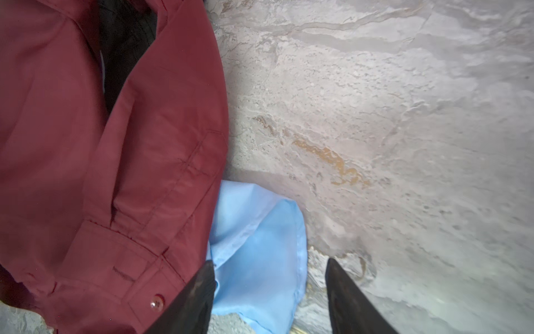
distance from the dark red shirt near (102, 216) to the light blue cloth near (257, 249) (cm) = 12.1
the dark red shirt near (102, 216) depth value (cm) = 14.1
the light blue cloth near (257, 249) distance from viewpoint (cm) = 15.9
